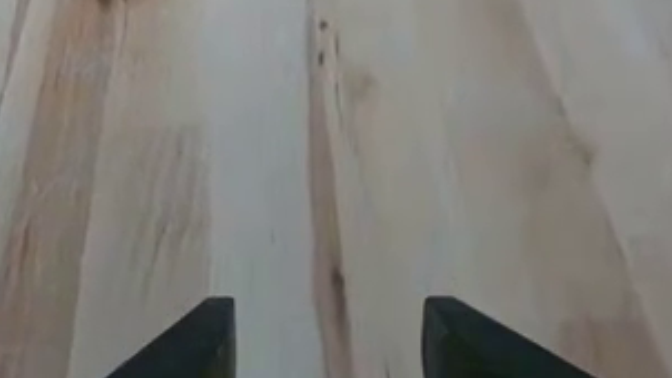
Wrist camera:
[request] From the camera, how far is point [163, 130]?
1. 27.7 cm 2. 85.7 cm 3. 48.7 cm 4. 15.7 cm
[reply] 1. 27.7 cm
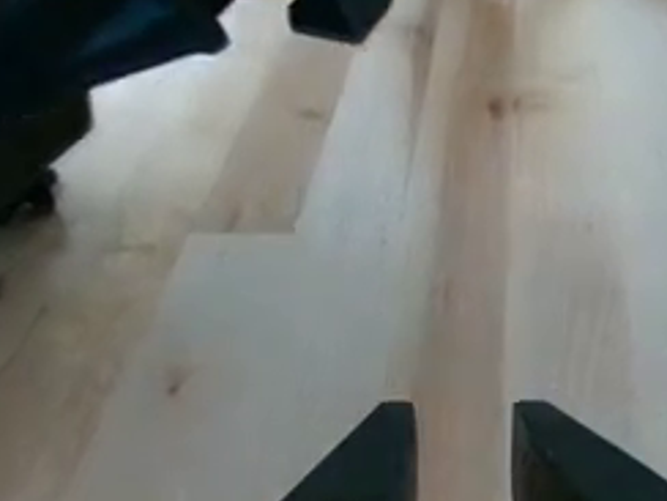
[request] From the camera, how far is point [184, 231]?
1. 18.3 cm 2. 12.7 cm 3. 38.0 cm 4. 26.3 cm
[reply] 3. 38.0 cm
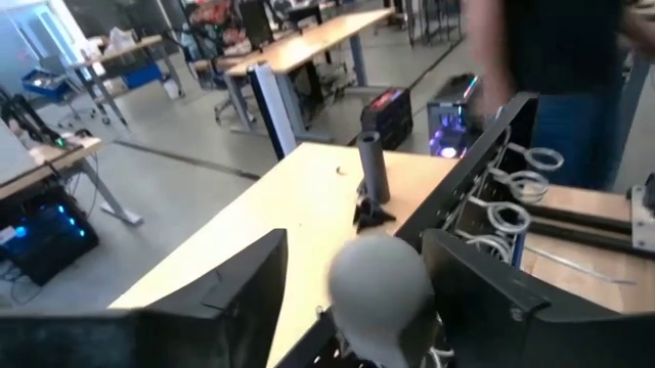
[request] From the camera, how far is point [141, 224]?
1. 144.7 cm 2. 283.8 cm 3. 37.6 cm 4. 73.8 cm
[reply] 2. 283.8 cm
